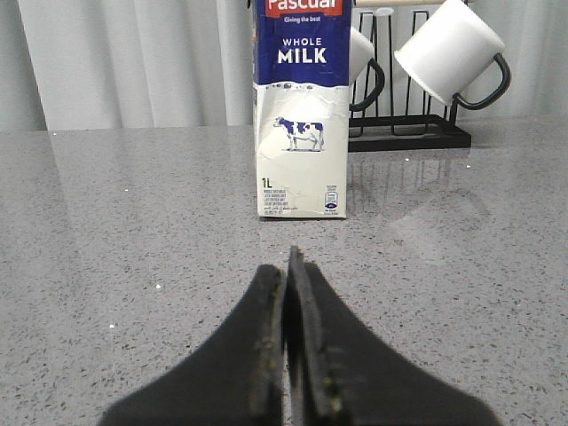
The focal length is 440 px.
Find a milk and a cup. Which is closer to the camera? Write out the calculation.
Milk: at (300, 117), depth ≈ 33.4 cm
Cup: at (454, 46), depth ≈ 47.8 cm
Comparison: 33.4 < 47.8
Answer: milk
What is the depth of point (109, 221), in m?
0.386
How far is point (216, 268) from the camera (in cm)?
30.6
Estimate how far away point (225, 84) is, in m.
0.688
